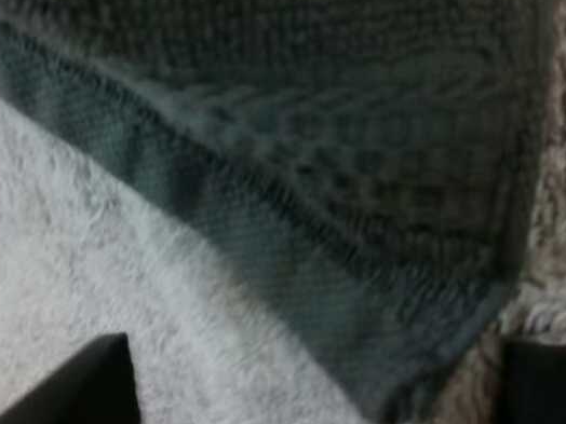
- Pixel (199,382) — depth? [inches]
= 6.5
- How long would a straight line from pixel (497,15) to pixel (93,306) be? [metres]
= 0.131
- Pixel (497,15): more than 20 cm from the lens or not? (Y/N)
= N
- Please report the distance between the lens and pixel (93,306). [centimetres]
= 18.3
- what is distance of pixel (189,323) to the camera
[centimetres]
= 16.2
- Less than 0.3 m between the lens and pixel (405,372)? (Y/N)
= Y
